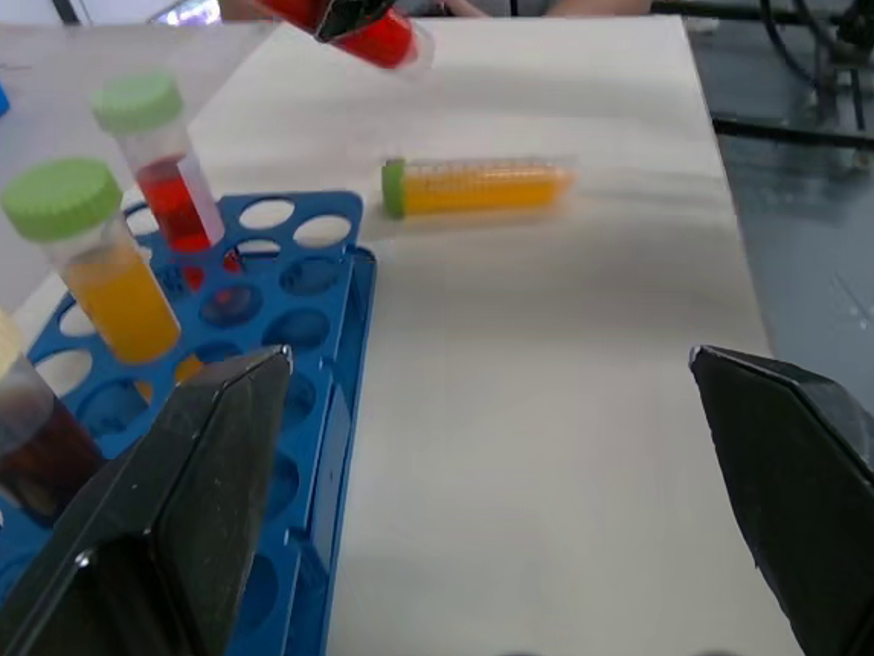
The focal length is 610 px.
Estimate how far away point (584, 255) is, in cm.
32.9
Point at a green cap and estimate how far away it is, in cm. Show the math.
Location: (58, 199)
Opposite edges: (11, 221), (111, 174)
Size in the image = √((111 − 11)² + (221 − 174)²) = 110 px
Physical size ≈ 3.3 cm
Distance from the camera = focal length × physical size / size in the image = 610 × 3.3 / 110 = 18.3 cm
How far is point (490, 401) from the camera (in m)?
0.265
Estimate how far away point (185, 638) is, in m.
0.066
